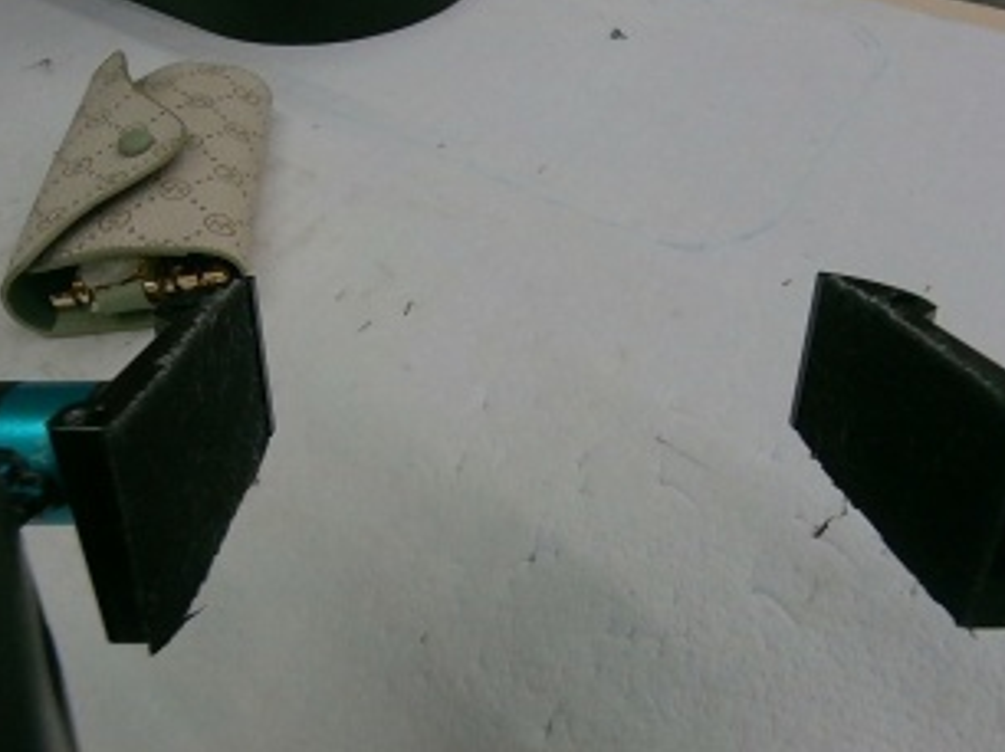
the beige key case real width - 0.06 m
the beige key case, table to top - 0.03 m
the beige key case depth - 0.19 m
